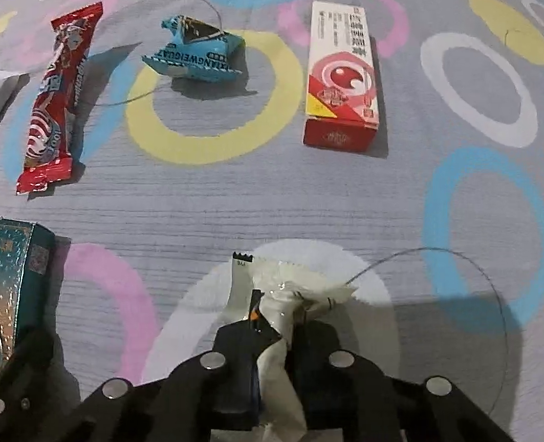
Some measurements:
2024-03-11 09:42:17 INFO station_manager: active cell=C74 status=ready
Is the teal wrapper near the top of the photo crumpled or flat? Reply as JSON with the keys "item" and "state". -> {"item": "teal wrapper", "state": "crumpled"}
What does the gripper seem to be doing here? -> picking up small litter-like items
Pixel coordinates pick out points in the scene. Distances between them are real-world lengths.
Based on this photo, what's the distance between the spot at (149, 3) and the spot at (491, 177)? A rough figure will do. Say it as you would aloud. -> Twenty-seven centimetres
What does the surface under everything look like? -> grey with colourful ring patterns
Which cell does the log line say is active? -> C74
